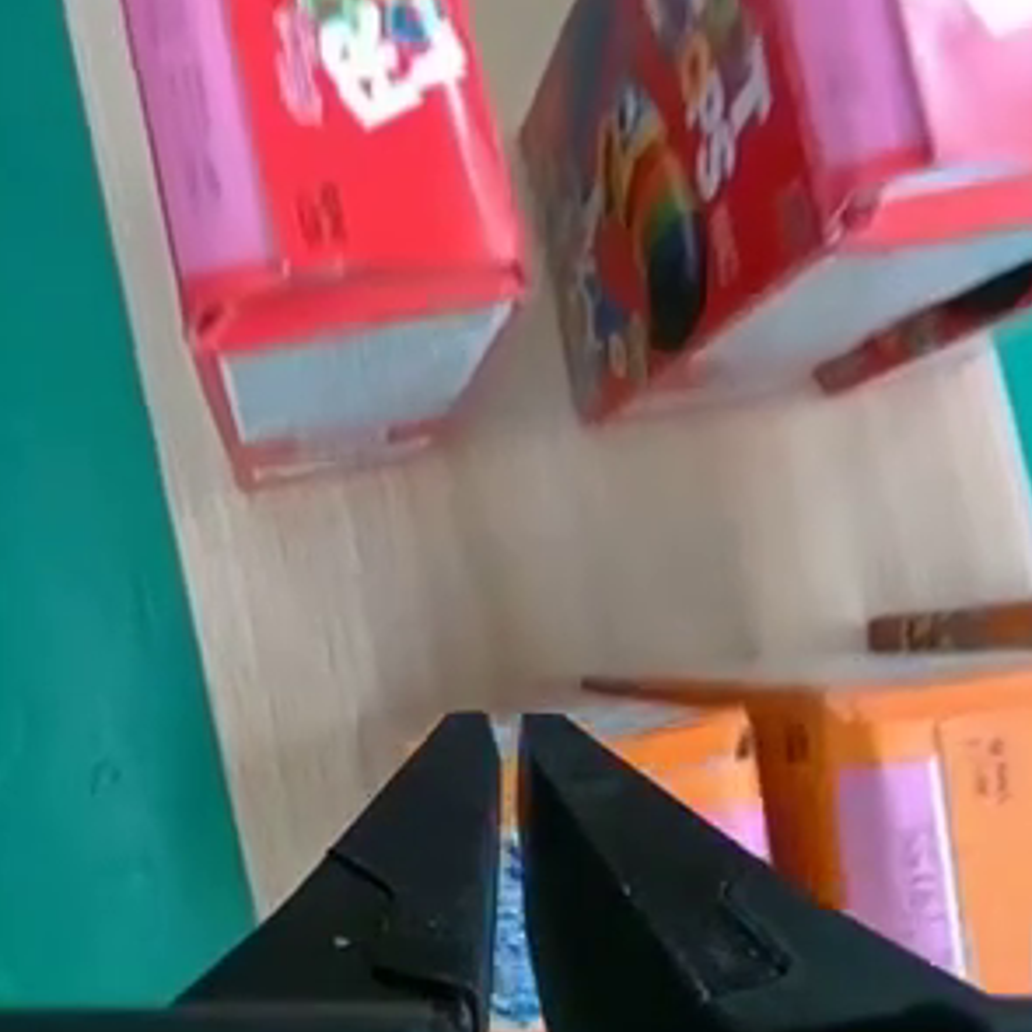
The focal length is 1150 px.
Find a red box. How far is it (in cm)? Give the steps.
Position in the image: (323, 127)
Edges: (169, 225), (502, 161)
Span in the image = √((502 - 169)² + (225 - 161)²) = 339 px
Physical span ≈ 3.9 cm
Depth = focal length × physical span / span in the image = 1150 × 3.9 / 339 = 13.2 cm
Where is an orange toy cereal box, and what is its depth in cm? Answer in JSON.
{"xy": [687, 746], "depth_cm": 13.0}
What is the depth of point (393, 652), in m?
0.250
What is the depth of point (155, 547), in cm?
29.2
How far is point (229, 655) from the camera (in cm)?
24.7
